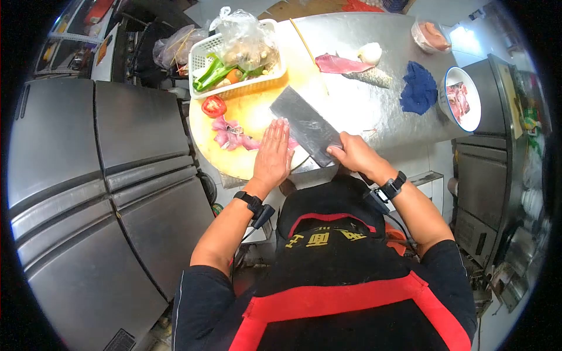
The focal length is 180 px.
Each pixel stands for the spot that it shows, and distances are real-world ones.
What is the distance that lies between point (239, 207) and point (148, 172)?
739mm

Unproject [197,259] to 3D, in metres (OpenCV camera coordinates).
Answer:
(-0.163, 0.156, 0.290)

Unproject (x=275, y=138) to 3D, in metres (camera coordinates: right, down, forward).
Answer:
(-0.019, -0.101, 0.451)

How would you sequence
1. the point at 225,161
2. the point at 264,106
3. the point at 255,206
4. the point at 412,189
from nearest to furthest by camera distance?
1. the point at 412,189
2. the point at 255,206
3. the point at 264,106
4. the point at 225,161

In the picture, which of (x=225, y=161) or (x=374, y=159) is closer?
(x=374, y=159)

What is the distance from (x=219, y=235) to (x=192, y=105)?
0.407 m

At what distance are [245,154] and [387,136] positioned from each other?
1.376ft

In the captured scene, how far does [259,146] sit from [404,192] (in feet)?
1.213

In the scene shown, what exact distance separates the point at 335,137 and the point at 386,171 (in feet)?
0.489

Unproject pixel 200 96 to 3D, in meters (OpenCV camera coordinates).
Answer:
(-0.219, -0.216, 0.405)

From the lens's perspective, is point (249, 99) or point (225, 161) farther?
point (225, 161)

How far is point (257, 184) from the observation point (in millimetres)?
439

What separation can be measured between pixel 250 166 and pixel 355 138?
0.284 metres

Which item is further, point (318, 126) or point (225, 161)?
point (225, 161)

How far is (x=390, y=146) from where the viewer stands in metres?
0.470

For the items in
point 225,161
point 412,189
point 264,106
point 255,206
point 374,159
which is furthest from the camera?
point 225,161

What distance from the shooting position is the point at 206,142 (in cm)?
50.2

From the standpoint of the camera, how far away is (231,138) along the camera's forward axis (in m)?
0.478

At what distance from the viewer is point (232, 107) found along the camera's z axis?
47.0cm

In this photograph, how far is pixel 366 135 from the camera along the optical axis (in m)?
0.468

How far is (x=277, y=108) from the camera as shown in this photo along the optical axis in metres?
0.440

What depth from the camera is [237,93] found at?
0.458m

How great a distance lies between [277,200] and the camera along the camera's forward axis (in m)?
1.315
